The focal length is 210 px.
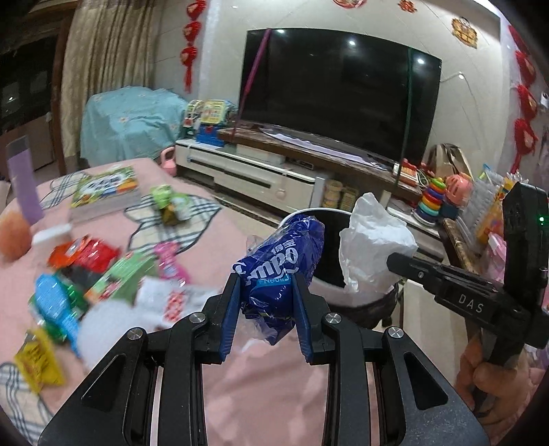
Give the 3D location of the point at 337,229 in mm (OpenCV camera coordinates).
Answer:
(140, 7, 391)

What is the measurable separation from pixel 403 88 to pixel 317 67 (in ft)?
1.610

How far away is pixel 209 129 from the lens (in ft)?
4.610

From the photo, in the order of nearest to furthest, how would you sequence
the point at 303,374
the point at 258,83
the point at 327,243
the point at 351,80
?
1. the point at 303,374
2. the point at 327,243
3. the point at 351,80
4. the point at 258,83

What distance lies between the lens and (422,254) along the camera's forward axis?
85.7 cm

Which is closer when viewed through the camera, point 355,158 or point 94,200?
point 94,200

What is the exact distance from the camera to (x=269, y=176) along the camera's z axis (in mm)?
1194

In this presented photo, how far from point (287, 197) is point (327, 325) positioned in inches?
44.86

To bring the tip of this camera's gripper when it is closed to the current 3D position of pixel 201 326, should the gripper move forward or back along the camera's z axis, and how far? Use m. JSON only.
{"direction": "back", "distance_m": 0.059}

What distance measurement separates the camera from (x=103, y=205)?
1.036 feet

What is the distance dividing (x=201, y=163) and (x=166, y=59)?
153.7cm

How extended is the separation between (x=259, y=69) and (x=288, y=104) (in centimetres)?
31.5

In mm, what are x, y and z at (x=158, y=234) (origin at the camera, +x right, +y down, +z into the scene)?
(-166, 14, 302)

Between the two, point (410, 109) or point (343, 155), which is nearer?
point (410, 109)

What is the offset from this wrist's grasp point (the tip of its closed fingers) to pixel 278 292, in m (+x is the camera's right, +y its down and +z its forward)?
(0.007, -0.001, -0.027)

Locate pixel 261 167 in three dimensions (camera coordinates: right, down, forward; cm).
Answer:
(-1.7, -33.7, 119.6)

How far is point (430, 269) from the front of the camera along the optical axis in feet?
0.402

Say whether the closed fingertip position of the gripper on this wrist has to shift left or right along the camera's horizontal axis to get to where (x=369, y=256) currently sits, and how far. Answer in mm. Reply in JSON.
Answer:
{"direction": "right", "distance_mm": 94}

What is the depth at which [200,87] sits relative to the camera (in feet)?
4.882

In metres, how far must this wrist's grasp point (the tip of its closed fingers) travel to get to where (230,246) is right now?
0.177

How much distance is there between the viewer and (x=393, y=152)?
0.930m

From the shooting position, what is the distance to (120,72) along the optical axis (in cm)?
145.0

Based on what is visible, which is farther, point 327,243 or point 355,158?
point 355,158

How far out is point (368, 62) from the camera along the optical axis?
76.0cm

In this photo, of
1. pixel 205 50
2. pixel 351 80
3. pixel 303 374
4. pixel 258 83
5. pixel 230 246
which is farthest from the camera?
pixel 205 50

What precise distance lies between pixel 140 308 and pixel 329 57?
131.7cm

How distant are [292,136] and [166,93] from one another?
1.343 m
